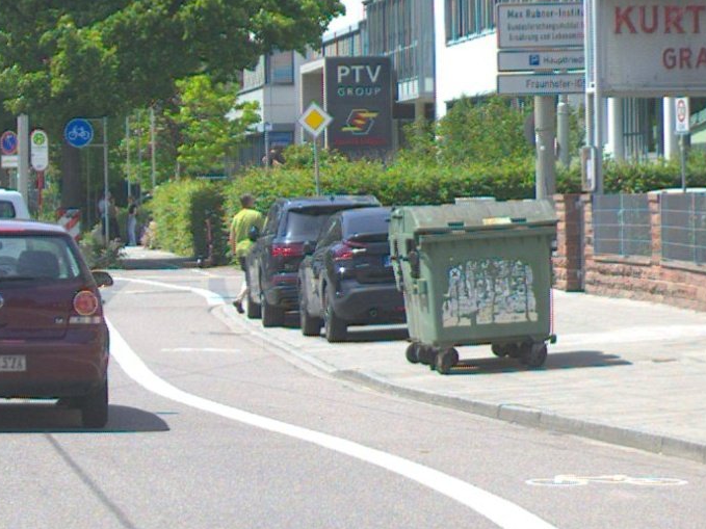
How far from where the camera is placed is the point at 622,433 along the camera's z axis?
78.7 feet

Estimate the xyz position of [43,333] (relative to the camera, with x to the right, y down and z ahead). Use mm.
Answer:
(-2099, 459, 24070)

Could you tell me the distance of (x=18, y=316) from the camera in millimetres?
24032

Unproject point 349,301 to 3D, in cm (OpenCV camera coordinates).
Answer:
(-4, 44, 4279)

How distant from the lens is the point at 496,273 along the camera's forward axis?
30.8m

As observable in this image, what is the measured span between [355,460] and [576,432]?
306 cm

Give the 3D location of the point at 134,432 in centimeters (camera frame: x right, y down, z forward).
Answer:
(-145, 111, 2354)

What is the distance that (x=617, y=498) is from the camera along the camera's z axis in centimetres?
1810

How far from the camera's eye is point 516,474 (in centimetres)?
1967

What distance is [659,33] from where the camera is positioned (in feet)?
175

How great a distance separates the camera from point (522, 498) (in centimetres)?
1807

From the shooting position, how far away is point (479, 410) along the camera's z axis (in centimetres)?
2626

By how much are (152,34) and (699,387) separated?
51.9 m

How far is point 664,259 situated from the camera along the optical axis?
154ft
